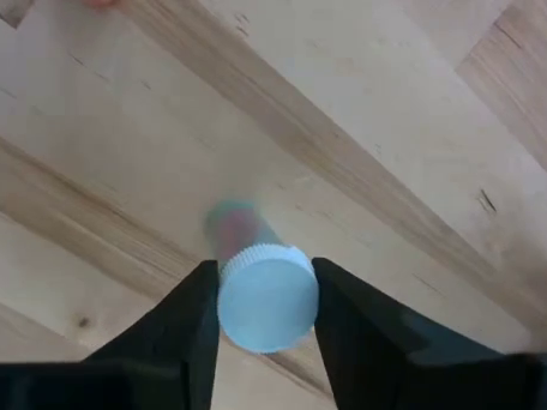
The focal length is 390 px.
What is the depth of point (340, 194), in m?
0.146
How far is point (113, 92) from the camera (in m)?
0.129
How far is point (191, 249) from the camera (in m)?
0.146
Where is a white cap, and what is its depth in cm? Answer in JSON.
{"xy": [268, 291], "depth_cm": 8.9}
